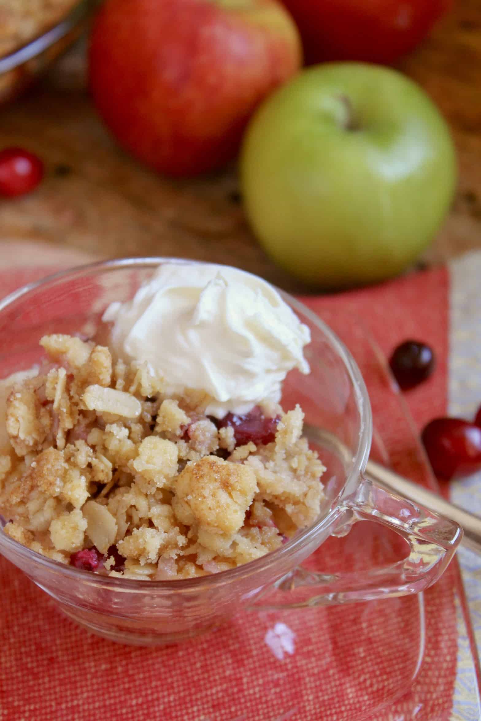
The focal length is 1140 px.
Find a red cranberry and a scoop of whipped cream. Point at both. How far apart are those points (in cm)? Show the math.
Red cranberry: pixel (251, 427), depth ~ 27.1 cm
Scoop of whipped cream: pixel (212, 334), depth ~ 27.2 cm
Gap across the image ~ 2.4 cm
Depth gap = 27.2 - 27.1 = 0.1 cm
Total distance = sqrt(gap across the image**2 + depth gap**2) = sqrt(2.4**2 + 0.1**2) = 2.4 cm
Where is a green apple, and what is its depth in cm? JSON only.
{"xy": [346, 173], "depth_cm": 37.8}
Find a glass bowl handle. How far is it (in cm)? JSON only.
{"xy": [380, 580], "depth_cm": 28.1}
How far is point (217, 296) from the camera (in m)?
0.272
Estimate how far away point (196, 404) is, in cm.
27.0
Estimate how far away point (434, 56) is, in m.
0.496
